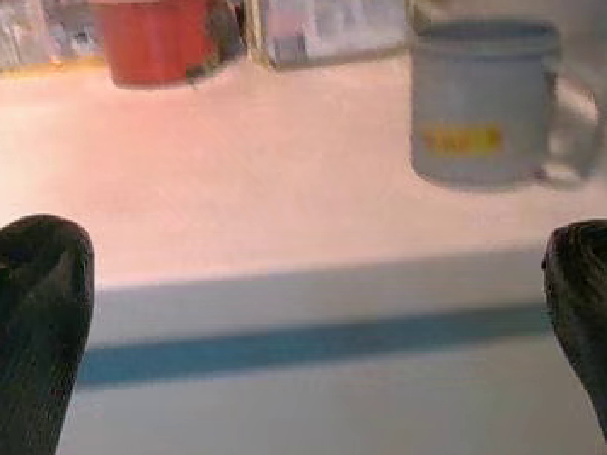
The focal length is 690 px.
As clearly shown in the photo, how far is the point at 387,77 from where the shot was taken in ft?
1.838

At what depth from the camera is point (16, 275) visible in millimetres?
74

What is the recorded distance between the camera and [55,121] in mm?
531

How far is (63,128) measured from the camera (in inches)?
20.22

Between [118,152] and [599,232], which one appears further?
[118,152]

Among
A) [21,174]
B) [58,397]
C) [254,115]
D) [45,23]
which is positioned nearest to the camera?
[58,397]

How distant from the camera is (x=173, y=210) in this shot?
0.378 metres

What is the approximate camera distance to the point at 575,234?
0.097 m

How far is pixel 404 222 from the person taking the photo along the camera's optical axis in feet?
1.150

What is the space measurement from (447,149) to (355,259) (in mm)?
91

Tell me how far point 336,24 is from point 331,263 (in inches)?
13.24

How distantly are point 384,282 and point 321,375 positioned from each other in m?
0.068

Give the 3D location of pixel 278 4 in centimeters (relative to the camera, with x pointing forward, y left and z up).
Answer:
(58.1, 2.1, 19.0)

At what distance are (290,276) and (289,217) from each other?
0.051 meters

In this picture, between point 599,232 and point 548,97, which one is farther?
point 548,97

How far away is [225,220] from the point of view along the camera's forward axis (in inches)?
14.33

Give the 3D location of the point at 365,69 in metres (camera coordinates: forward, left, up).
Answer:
(0.590, -0.053, 0.136)

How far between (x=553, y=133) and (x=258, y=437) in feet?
0.778

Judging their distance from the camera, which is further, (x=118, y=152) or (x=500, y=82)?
(x=118, y=152)

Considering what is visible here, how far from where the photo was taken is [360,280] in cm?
32.3

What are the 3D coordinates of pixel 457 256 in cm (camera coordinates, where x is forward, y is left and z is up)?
(32.4, -7.0, -1.3)

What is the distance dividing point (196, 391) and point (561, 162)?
0.756 ft

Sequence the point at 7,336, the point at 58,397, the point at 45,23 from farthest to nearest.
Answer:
the point at 45,23, the point at 58,397, the point at 7,336
